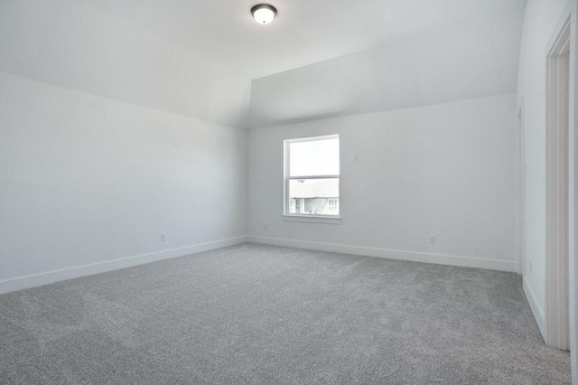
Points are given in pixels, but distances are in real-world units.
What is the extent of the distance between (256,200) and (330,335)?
163 inches

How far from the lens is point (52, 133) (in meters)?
3.54

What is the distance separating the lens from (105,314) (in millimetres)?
2615

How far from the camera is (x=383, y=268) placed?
4.09m

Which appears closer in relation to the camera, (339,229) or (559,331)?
(559,331)

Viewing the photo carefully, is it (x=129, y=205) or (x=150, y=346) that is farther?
(x=129, y=205)

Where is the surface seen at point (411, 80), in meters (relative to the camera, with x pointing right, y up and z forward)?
(1.64, 1.49, 4.16)

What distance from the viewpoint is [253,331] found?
230 cm

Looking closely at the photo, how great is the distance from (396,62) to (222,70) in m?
2.38

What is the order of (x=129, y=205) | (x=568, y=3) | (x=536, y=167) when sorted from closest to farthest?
(x=568, y=3) < (x=536, y=167) < (x=129, y=205)

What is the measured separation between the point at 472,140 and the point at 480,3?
5.71 ft

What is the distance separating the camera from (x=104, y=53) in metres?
3.47

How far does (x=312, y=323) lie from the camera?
2441 mm

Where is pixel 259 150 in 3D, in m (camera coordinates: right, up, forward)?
(-0.58, 0.83, 6.13)

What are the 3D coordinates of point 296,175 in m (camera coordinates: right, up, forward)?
(0.14, 0.31, 5.83)

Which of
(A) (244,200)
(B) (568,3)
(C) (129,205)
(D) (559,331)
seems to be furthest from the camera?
(A) (244,200)

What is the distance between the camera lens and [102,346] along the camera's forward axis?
2074 millimetres

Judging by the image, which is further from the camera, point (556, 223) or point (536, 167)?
point (536, 167)

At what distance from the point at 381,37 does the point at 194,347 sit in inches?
141

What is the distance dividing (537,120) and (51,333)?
397 centimetres

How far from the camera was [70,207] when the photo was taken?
12.2 ft

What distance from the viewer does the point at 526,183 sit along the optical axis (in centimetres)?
300

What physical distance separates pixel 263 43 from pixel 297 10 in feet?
2.63
